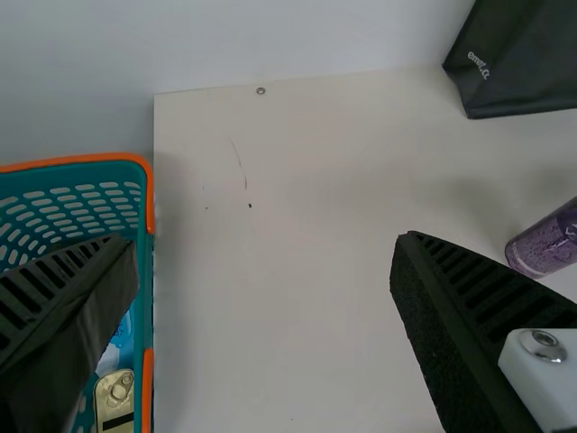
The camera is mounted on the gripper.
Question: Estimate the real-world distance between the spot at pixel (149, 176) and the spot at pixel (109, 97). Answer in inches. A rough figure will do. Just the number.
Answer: 9

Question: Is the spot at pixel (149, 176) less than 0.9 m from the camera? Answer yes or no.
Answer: Yes.

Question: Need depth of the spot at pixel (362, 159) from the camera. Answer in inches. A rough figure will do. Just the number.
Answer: 20

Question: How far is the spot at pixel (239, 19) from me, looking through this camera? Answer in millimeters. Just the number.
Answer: 476

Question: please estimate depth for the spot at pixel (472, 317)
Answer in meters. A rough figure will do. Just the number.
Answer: 0.08

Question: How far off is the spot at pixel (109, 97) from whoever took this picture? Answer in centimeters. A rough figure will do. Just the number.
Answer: 55

